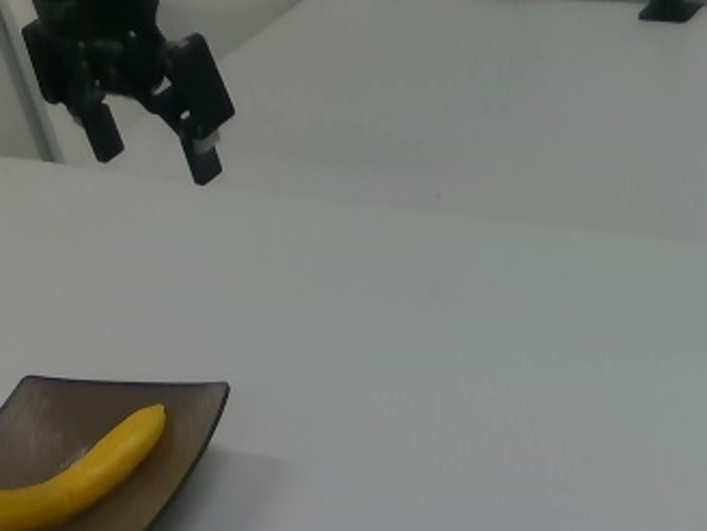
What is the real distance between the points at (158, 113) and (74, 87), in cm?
7.2
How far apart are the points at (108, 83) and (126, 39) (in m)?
0.05
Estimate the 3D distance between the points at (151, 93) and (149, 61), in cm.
2.3
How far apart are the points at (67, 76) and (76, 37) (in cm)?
11.2
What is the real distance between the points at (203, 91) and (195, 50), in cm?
2.6
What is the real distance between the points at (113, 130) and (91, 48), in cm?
8.8
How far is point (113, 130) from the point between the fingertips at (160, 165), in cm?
4.7
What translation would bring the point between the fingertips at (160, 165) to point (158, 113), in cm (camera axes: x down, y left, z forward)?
-2.8, -1.5, -6.3
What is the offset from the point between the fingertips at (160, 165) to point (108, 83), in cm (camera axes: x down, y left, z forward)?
-4.9, 2.2, -4.8
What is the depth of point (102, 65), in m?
0.85
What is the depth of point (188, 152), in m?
0.86
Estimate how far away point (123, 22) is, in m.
0.81
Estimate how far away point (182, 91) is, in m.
0.82
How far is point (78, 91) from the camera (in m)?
0.87
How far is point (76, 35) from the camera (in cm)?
80.3
